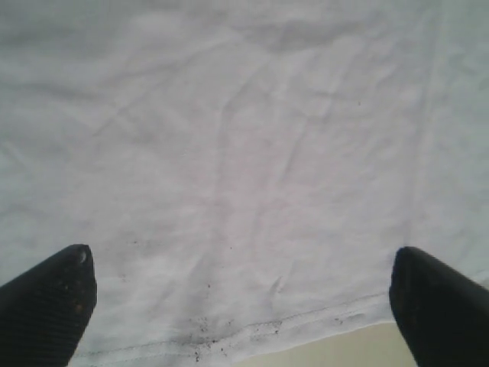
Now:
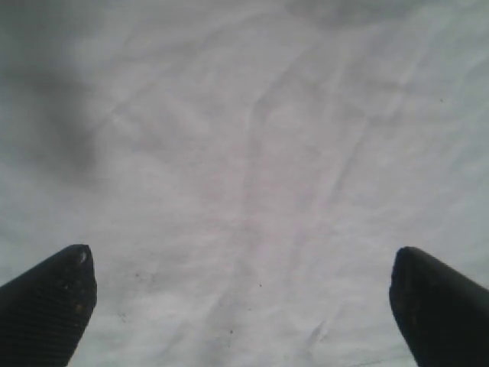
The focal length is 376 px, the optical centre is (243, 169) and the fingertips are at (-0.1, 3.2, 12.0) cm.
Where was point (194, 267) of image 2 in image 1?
[179, 235]
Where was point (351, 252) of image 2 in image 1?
[299, 220]
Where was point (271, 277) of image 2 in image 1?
[239, 241]
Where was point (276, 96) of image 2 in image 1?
[239, 102]
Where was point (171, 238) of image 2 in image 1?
[161, 211]
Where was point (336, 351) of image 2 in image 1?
[291, 300]
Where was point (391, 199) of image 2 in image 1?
[327, 179]
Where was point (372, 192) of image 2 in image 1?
[313, 173]
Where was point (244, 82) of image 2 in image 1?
[215, 91]
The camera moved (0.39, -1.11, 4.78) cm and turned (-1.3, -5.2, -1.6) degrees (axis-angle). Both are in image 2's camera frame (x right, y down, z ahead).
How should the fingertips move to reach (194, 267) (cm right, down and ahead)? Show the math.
Match in image 1: (179, 235)
Lens distortion: small
Corrected for the turn = (179, 235) rotated by (1.3, 5.2, 1.6) degrees = (212, 224)
Shift in y = 224 - 267 = -43 px
Pixels from centre = 224 - 169 = 55 px
Depth = (focal length × move down - pixels from centre × move ahead) / shift = (376 × (-1.11) - 55 × 4.78) / (-43) = (-417.36 - 262.9) / (-43) = -680.26 / (-43) = 15.8 cm
Right of the camera = (x - centre x) × depth / focal length = (194 - 243) × 15.8 / 376 = -2.1 cm
Down from the camera = (y - centre y) × depth / focal length = (267 - 169) × 15.8 / 376 = 4.1 cm
Offset = (right, down, depth) - fingertips = (-2.1, 4.1, 15.8) - (-0.1, 3.2, 12.0) = (-2.0, 0.9, 3.8) cm
Between the fingers? no
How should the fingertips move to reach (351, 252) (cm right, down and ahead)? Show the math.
Match in image 1: (299, 220)
Lens distortion: small
Corrected for the turn = (299, 220) rotated by (1.3, 5.2, 1.6) degrees = (333, 214)
Shift in y = 214 - 252 = -38 px
Pixels from centre = 214 - 169 = 45 px
Depth = (focal length × move down - pixels from centre × move ahead) / shift = (376 × (-1.11) - 45 × 4.78) / (-38) = (-417.36 - 215.1) / (-38) = -632.46 / (-38) = 16.6 cm
Right of the camera = (x - centre x) × depth / focal length = (351 - 243) × 16.6 / 376 = 4.8 cm
Down from the camera = (y - centre y) × depth / focal length = (252 - 169) × 16.6 / 376 = 3.7 cm
Offset = (right, down, depth) - fingertips = (4.8, 3.7, 16.6) - (-0.1, 3.2, 12.0) = (4.9, 0.5, 4.6) cm
Between the fingers? no
